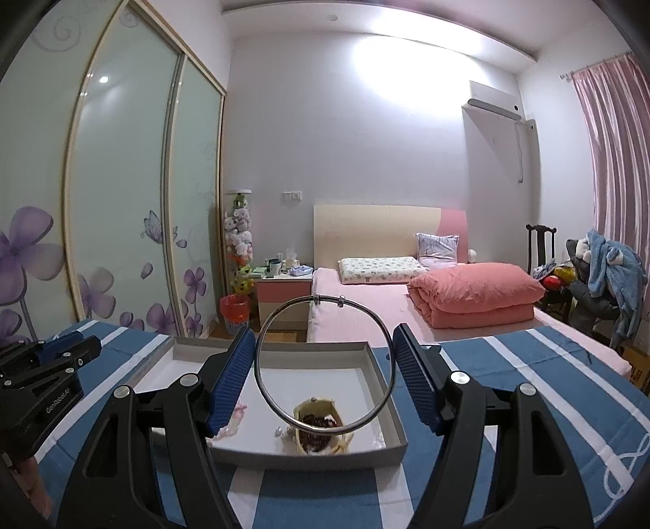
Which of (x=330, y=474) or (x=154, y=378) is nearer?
(x=330, y=474)

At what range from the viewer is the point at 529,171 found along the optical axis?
6.826 ft

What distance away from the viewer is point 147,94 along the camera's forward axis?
91.9 centimetres

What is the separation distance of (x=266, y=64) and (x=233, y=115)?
66.7cm

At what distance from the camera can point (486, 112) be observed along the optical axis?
6.483 ft

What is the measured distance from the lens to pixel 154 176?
1.187 m

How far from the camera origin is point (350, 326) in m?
1.167

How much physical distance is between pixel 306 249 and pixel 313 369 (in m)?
1.922

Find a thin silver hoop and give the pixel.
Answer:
[325,362]

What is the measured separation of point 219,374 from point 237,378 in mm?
15

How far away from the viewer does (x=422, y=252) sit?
6.833 feet

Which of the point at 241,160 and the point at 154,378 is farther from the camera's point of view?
the point at 241,160

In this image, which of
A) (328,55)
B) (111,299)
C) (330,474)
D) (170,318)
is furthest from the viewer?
(328,55)

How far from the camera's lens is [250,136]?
2061mm

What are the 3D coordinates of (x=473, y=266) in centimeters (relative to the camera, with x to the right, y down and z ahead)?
(83.0, 1.4, 122.4)

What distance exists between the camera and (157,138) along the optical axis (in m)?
1.145

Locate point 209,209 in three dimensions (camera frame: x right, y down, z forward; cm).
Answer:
(-98.8, -46.8, 196.7)

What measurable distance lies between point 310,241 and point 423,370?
2.176m
